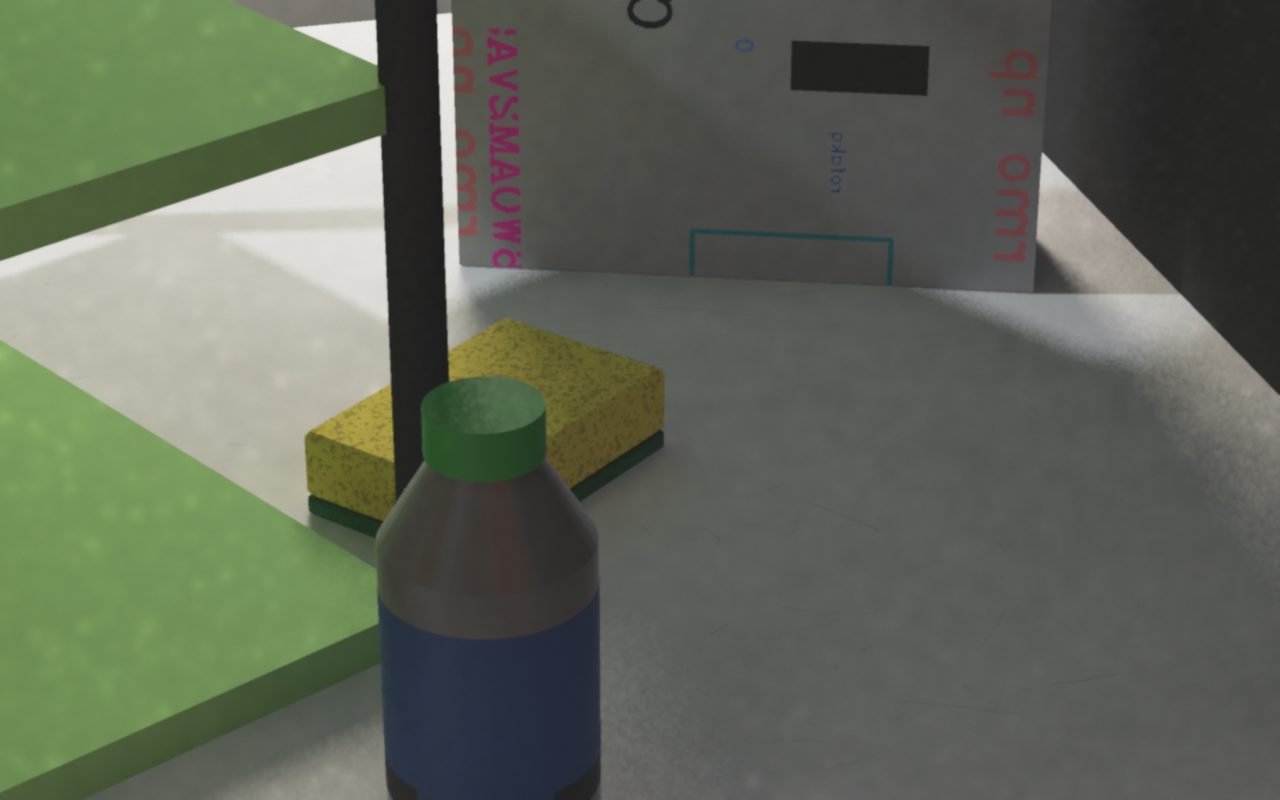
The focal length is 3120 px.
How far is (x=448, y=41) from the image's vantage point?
1304 millimetres

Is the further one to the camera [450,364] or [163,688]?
[450,364]

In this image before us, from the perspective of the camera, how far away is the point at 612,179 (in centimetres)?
108.5

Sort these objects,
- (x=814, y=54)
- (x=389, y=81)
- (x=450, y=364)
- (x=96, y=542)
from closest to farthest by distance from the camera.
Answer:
1. (x=389, y=81)
2. (x=96, y=542)
3. (x=450, y=364)
4. (x=814, y=54)

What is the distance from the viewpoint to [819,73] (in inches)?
41.65

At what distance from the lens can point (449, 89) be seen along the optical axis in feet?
4.122

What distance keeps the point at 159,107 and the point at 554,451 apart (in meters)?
0.196

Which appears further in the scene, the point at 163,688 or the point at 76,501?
the point at 76,501

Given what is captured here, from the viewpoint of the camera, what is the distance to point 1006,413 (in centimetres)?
100.7

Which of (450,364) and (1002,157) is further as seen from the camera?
(1002,157)

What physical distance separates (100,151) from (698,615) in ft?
0.769

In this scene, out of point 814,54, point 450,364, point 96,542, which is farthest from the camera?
point 814,54

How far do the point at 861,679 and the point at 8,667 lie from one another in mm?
234

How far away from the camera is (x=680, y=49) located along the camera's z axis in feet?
3.477

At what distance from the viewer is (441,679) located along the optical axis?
29.78 inches

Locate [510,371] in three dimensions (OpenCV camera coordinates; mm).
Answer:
(-40, -9, 972)

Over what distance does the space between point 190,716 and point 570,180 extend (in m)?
0.316

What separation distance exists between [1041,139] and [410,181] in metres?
0.318

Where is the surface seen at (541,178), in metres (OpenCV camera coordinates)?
(-0.034, -0.077, 1.088)

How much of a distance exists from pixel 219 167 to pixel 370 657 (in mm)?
164

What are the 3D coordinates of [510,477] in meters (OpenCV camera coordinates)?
(-0.031, 0.018, 0.744)

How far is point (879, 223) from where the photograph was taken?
1081mm

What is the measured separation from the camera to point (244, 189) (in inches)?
45.97
